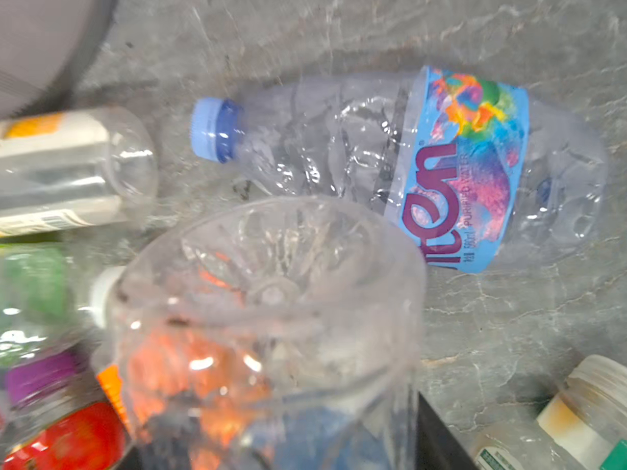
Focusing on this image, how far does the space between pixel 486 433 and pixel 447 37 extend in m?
0.225

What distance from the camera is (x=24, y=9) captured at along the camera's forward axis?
154 millimetres

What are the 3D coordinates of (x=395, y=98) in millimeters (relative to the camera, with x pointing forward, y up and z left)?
(164, 62, -39)

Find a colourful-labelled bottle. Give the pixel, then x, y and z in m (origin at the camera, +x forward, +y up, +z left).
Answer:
[436,156], at (0.159, 0.034, -0.056)

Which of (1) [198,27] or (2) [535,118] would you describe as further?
(1) [198,27]

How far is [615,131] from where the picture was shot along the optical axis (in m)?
0.209

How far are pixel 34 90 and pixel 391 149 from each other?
0.206 meters

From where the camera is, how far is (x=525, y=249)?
16.5 cm

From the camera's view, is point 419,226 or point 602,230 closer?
point 419,226

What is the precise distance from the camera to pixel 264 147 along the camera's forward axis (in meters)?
0.178

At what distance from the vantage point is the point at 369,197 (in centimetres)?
16.9

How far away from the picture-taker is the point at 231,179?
0.687 ft

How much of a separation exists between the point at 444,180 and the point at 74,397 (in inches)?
9.21

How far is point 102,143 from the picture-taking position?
0.512 feet

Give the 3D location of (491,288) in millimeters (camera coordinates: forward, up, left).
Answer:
(215, -29, -106)

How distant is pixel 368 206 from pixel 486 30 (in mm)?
131

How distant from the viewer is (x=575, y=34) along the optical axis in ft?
0.673

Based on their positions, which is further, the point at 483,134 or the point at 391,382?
the point at 483,134
